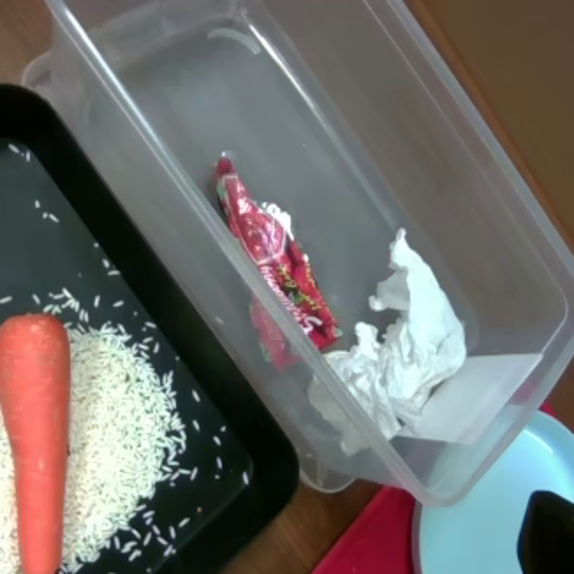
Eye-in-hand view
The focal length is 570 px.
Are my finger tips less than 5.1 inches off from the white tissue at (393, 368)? no
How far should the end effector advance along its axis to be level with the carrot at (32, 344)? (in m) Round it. 0.17
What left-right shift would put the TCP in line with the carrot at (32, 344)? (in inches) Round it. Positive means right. -4
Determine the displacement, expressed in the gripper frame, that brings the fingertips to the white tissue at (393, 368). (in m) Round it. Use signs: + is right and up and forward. (0.09, -0.10, 0.22)
